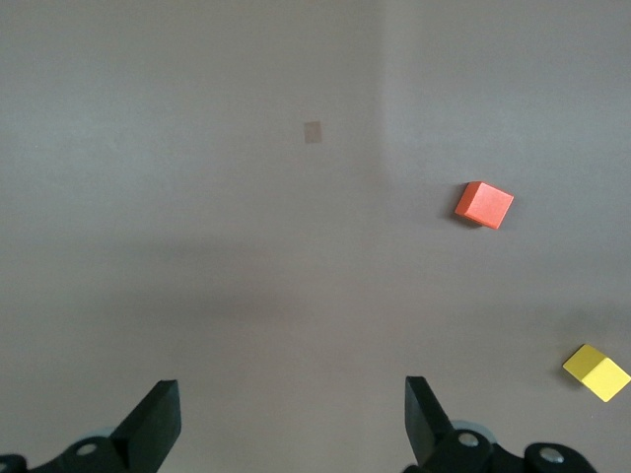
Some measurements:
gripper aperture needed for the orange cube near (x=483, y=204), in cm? around 6.2 cm
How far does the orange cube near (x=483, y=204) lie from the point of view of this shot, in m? around 0.501 m
